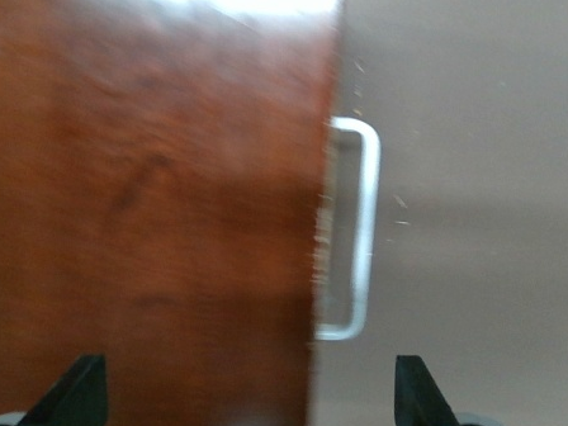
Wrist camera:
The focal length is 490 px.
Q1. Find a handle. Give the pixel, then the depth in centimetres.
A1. [360, 230], 51.8 centimetres

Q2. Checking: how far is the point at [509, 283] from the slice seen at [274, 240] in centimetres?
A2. Not found

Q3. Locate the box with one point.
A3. [114, 203]

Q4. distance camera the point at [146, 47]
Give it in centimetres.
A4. 27.1

